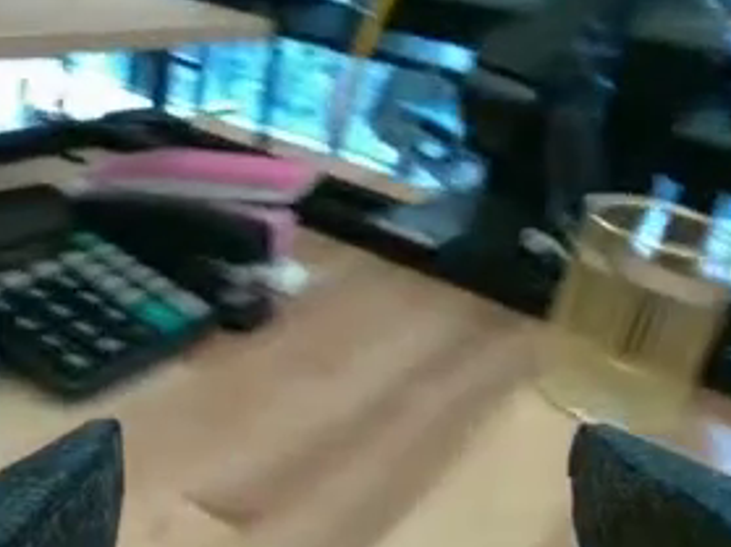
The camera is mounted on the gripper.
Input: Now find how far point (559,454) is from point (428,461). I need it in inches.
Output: About 2.8 in, straight-line.
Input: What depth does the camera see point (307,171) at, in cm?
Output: About 51.4 cm.
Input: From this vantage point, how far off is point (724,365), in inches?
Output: I'd say 20.5 in.
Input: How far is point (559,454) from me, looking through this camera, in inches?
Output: 16.8 in.
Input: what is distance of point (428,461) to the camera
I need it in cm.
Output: 39.6 cm.
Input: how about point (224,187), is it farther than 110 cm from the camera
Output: No.
